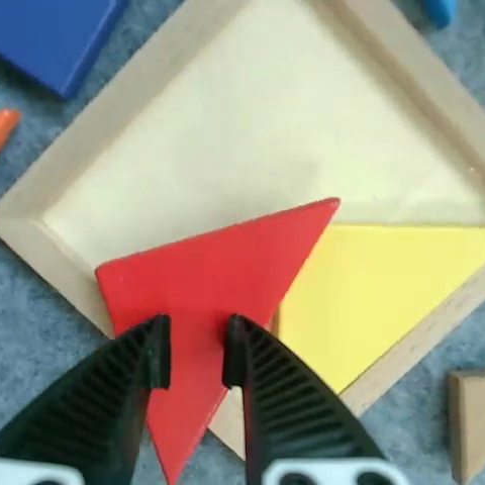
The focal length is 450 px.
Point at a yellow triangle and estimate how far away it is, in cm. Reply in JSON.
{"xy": [368, 282], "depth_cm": 13.2}
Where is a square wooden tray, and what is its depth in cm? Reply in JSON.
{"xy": [256, 108], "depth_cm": 13.1}
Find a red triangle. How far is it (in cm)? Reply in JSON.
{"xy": [200, 280], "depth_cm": 12.0}
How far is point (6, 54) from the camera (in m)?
0.122
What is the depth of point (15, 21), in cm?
12.0
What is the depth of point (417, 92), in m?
0.127
